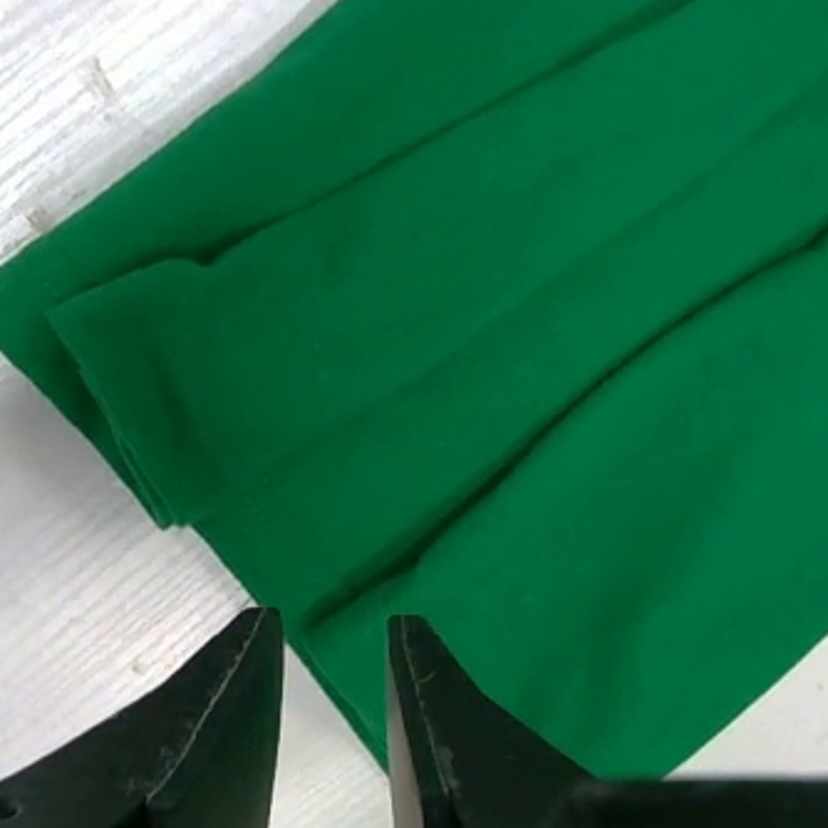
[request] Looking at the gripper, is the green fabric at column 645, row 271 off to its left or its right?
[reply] right
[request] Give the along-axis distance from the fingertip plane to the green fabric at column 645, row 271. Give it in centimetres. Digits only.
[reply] 10.7
